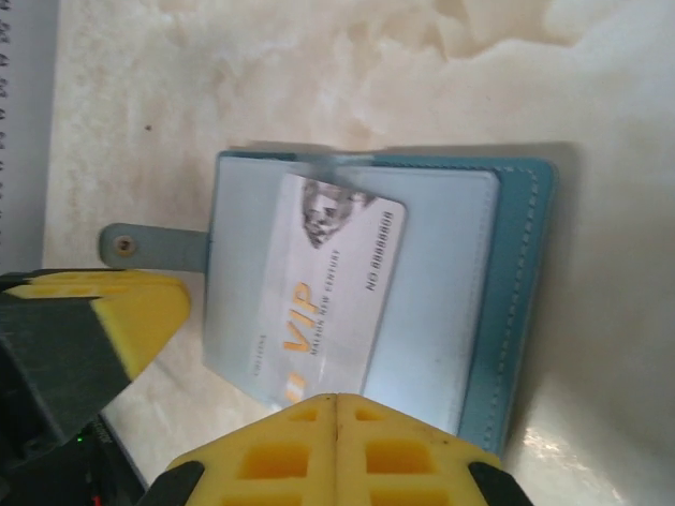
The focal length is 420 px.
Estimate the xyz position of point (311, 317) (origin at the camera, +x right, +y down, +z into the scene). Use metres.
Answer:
(-0.009, 0.023, 0.151)

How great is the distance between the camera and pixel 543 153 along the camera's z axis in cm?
10.6

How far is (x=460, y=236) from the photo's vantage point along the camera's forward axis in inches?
4.40

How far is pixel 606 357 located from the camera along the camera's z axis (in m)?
0.10

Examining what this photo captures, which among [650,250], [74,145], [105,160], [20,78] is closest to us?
[650,250]

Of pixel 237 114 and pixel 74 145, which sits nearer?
pixel 237 114

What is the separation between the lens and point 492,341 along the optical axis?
10.5cm

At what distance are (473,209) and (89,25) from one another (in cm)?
41.4

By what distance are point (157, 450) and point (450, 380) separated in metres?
0.23

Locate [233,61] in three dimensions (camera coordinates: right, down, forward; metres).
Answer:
(-0.051, -0.094, 0.207)

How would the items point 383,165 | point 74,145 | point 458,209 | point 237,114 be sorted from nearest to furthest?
point 458,209, point 383,165, point 237,114, point 74,145

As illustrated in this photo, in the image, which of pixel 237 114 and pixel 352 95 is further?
pixel 237 114

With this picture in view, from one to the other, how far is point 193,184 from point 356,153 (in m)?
0.12

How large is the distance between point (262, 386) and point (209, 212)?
0.10 meters

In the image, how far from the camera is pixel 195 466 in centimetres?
6.3

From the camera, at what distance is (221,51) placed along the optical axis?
21.5 cm

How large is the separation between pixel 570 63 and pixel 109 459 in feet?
1.21

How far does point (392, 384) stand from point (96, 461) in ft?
0.99

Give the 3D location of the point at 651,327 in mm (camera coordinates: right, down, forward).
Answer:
(68, 16, 90)

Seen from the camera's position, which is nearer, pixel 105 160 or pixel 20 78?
pixel 105 160

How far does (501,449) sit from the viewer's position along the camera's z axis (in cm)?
10.7

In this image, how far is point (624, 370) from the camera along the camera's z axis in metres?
0.09

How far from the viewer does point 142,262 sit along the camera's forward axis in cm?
19.9
